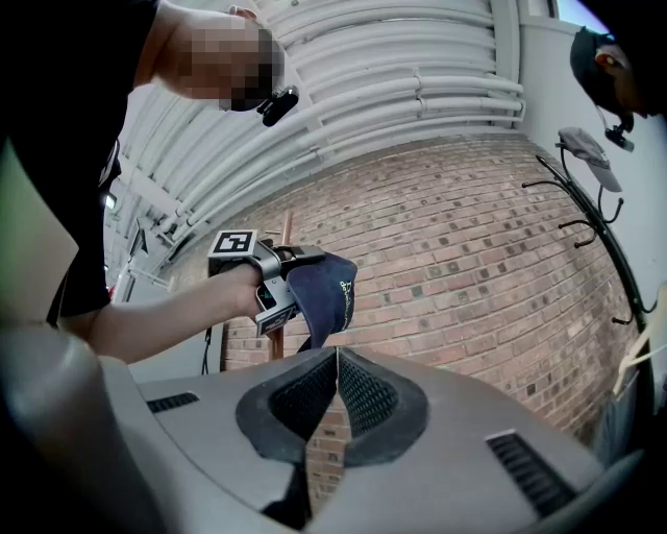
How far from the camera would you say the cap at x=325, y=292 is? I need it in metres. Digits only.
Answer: 0.230
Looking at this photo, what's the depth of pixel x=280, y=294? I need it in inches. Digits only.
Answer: 7.9
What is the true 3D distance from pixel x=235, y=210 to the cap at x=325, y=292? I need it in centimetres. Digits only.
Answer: 163.4
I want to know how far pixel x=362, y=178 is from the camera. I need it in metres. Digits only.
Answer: 0.933
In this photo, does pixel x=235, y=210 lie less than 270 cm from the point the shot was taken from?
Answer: yes
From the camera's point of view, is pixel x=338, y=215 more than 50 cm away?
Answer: yes
